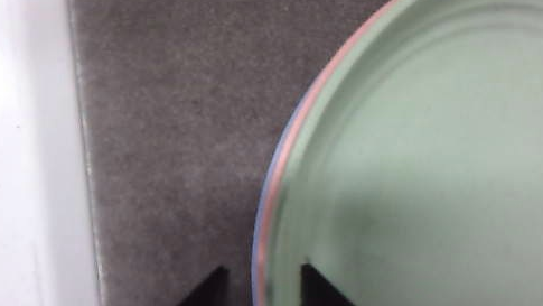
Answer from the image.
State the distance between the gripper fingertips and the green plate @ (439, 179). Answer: 8.1 centimetres from the fingertips.
